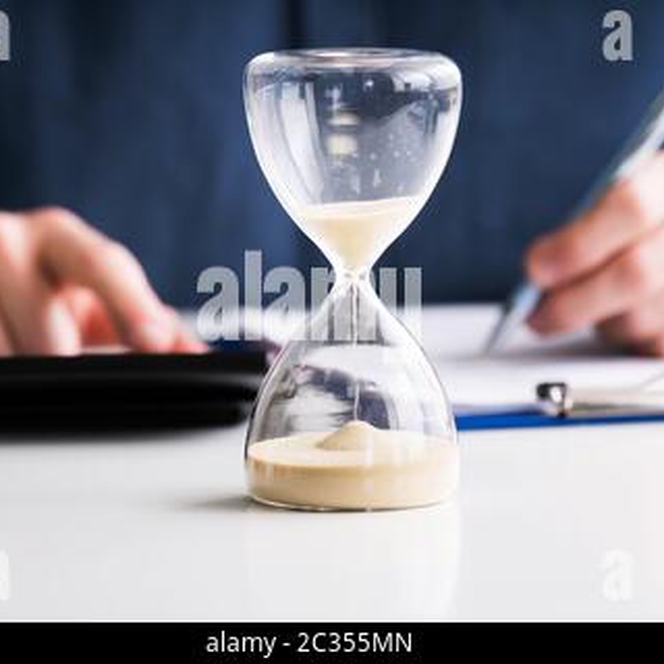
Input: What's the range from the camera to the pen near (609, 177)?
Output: 99.7 cm.
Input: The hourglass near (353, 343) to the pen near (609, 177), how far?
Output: 29.7 cm.
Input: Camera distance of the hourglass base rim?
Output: 72.0 cm.
